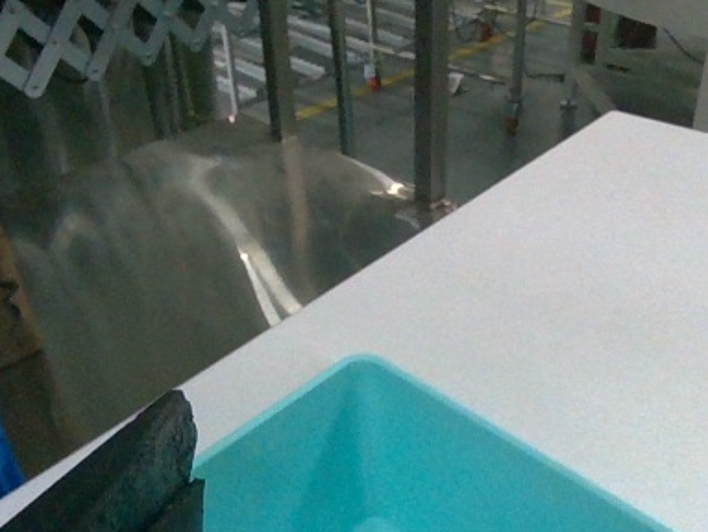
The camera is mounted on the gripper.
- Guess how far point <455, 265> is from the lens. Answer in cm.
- 60.5 cm
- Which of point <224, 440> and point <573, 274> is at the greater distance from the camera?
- point <573, 274>
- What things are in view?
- A teal bin on a white table, a dark gripper finger, a grey expanding lattice, metal posts and a shiny floor with yellow lines.
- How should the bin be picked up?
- Grip it by the rim and lift it level.
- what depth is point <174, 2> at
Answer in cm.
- 147.0 cm
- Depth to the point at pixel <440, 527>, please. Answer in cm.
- 34.7 cm
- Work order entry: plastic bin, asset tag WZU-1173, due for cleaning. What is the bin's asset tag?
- WZU-1173
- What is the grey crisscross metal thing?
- An expanding lattice, like a folding gate.
